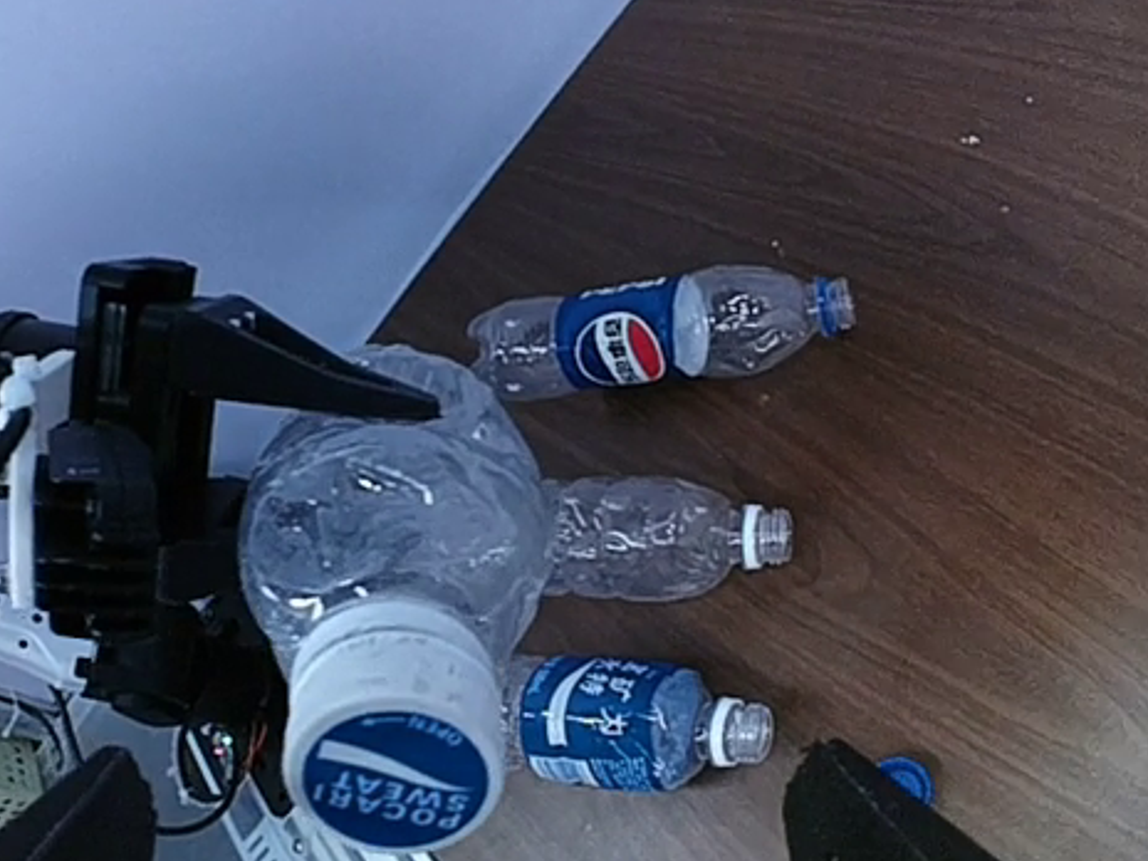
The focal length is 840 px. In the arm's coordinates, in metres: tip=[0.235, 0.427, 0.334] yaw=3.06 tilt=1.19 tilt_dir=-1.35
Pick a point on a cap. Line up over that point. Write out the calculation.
Cap: at (392, 731)
Going straight down, the gripper lands at: (513, 812)
Offset right in the image ≈ -0.009 m
Offset up in the image ≈ 0.010 m
Image right, in the arm's axes = (cos(yaw), sin(yaw)) = (cos(3.06), sin(3.06)) = (-0.997, 0.082)
Image up, in the arm's axes = (-sin(yaw), cos(yaw)) = (-0.082, -0.997)
Move = offset right * image right + offset up * image up = -0.009 * (-0.997, 0.082) + 0.010 * (-0.082, -0.997) = (0.008, -0.011) m
New position = tip + move = (0.235, 0.427) + (0.008, -0.011) = (0.243, 0.416) m
Distance to move = sqrt(0.008^2 + (-0.011)^2) = 0.014 m
Already lined up (within 0.02 m)? 0.014 < 0.02, so yes
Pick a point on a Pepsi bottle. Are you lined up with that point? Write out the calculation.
Pepsi bottle: at (723, 322)
Going straight down, the gripper lands at: (513, 812)
Offset right in the image ≈ -0.022 m, ignoring height (the point only appears right of the landing spot because of the viewpoint)
Offset up in the image ≈ 0.271 m
Image right, in the arm's axes = (cos(yaw), sin(yaw)) = (cos(3.06), sin(3.06)) = (-0.997, 0.082)
Image up, in the arm's axes = (-sin(yaw), cos(yaw)) = (-0.082, -0.997)
Move = offset right * image right + offset up * image up = -0.022 * (-0.997, 0.082) + 0.271 * (-0.082, -0.997) = (0.000, -0.272) m
New position = tip + move = (0.235, 0.427) + (0.000, -0.272) = (0.235, 0.155) m
Distance to move = sqrt(0.000^2 + (-0.272)^2) = 0.272 m
Lined up (within 0.02 m)? 0.272 >= 0.02, so no
